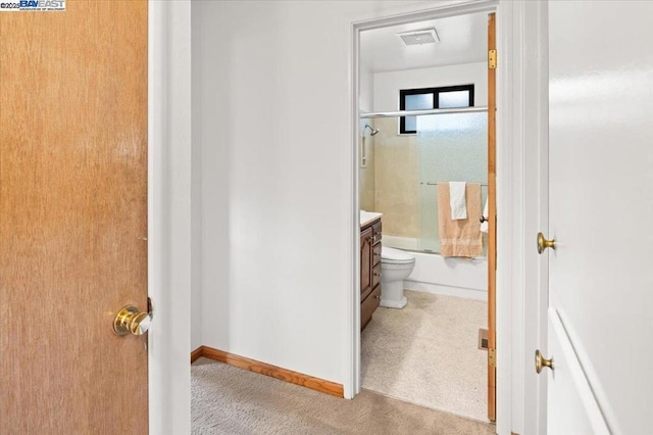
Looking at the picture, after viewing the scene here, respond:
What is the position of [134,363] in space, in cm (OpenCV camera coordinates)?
(-42, 32, 83)

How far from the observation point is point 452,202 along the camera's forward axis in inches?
161

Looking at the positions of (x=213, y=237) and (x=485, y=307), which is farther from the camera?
(x=485, y=307)

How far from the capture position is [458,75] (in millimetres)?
4352

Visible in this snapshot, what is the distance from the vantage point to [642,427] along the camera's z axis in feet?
1.51

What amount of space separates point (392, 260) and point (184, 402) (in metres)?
2.86

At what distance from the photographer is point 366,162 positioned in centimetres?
452

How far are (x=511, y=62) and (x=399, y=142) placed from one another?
8.88ft

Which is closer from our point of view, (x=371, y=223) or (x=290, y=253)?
(x=290, y=253)

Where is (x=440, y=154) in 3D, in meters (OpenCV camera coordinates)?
(1.27, -0.70, 4.22)

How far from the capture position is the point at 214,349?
2.64 metres

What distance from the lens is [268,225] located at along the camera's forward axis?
7.91 ft

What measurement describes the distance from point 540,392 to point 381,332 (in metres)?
1.49

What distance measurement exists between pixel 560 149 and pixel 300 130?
1.55 meters

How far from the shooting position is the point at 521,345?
181 cm

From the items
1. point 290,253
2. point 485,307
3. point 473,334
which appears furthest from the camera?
point 485,307

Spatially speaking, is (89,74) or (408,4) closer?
(89,74)

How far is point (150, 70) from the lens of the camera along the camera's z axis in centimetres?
84

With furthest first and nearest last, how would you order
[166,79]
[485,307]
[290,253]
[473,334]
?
[485,307]
[473,334]
[290,253]
[166,79]

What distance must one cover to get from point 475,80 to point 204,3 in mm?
3061

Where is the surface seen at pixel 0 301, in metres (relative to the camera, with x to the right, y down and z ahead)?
(-0.53, 0.14, 0.61)

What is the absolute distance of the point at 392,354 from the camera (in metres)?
2.73

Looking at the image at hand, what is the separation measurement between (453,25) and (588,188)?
303cm
